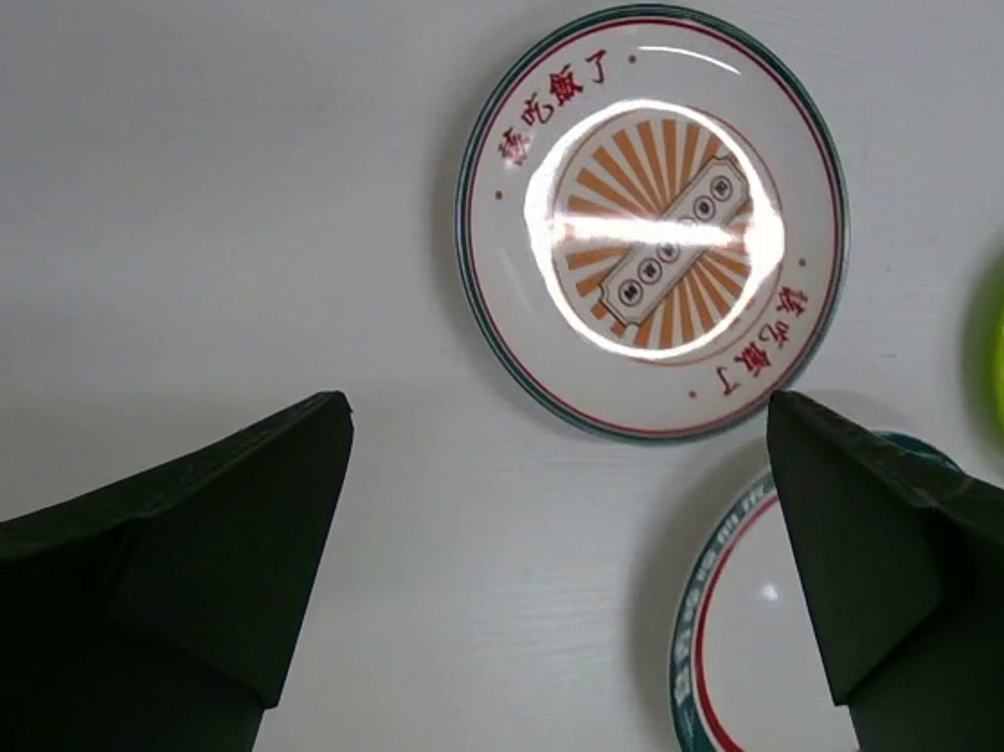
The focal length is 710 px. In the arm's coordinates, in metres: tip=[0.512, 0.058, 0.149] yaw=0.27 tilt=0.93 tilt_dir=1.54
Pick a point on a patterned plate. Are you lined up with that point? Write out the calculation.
Patterned plate: at (650, 220)
Spot straight below the gripper: (442, 366)
Gap right in the picture ~ 0.088 m
Gap up in the picture ~ 0.060 m
Picture right, in the arm's axes = (cos(yaw), sin(yaw)) = (cos(0.27), sin(0.27)) = (0.964, 0.267)
Picture up, in the arm's axes = (-sin(yaw), cos(yaw)) = (-0.267, 0.964)
Move = gap right * picture right + gap up * picture up = 0.088 * (0.964, 0.267) + 0.060 * (-0.267, 0.964) = (0.069, 0.081) m
Target = tip + move = (0.512, 0.058) + (0.069, 0.081) = (0.581, 0.139) m
Distance to move = sqrt(0.069**2 + 0.081**2) = 0.106 m
Lined up (within 0.02 m)? 0.106 >= 0.02, so no
